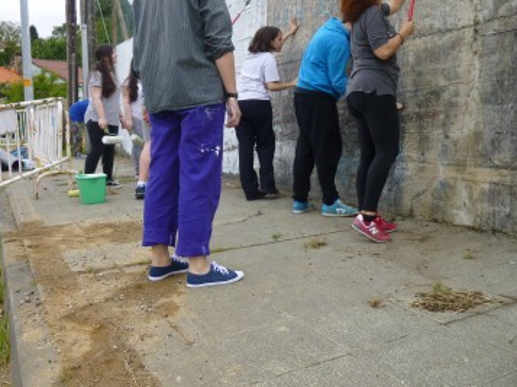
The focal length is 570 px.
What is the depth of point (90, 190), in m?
5.39
